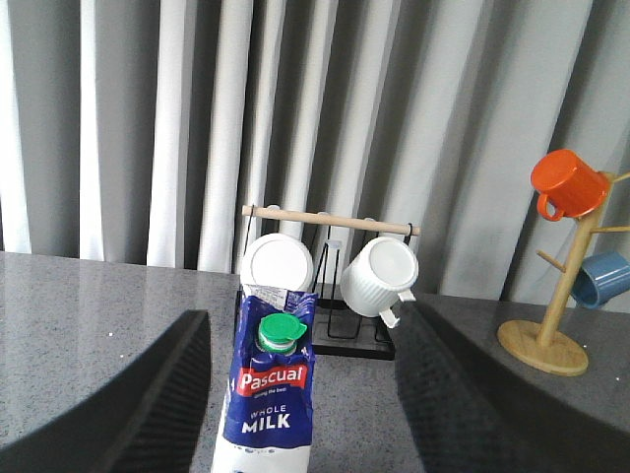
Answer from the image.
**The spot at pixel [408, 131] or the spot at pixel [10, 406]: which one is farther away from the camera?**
The spot at pixel [408, 131] is further away.

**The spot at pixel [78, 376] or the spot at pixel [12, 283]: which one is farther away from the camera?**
The spot at pixel [12, 283] is further away.

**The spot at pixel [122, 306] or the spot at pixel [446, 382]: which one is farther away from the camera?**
The spot at pixel [122, 306] is further away.

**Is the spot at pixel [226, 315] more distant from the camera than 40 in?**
no

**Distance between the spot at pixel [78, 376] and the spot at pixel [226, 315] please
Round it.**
Best guess: 8 in.

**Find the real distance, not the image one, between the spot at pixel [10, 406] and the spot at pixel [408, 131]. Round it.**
Looks like 25 in.

